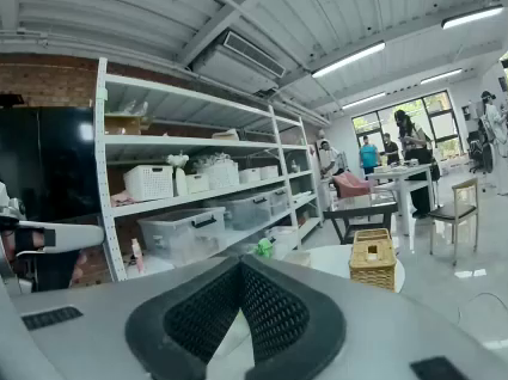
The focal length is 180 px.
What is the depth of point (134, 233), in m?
1.451
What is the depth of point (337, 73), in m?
3.321
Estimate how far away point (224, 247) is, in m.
1.186
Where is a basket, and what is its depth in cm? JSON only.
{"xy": [145, 182], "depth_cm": 103.0}
